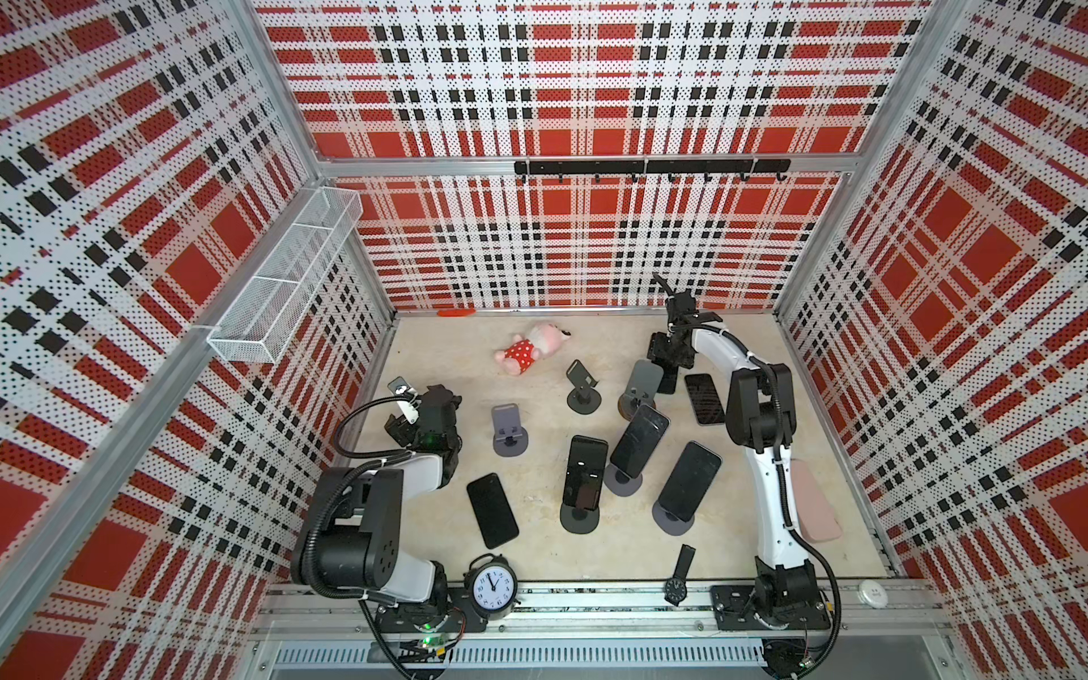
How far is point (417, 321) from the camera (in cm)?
122.6
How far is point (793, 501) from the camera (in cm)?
66.6
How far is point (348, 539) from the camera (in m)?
0.449
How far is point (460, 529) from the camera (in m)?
0.850
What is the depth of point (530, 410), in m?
1.020
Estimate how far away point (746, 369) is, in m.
0.679
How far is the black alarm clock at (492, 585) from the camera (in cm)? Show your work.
Endpoints: (467, 594), (517, 576)
Physical size ≈ 9.0 cm
Size in pixels = √((517 - 467)² + (594 - 576)²) = 53 px
Focal length ≈ 410 px
Distance = focal length · physical size / size in pixels = 410 · 9.0 / 53 = 69.6 cm
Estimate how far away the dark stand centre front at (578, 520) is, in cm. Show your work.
Endpoints: (558, 516), (599, 523)
Physical size ≈ 8.6 cm
Size in pixels = √((599 - 558)² + (523 - 516)²) = 42 px
Distance = focal length · physical size / size in pixels = 410 · 8.6 / 42 = 84.0 cm
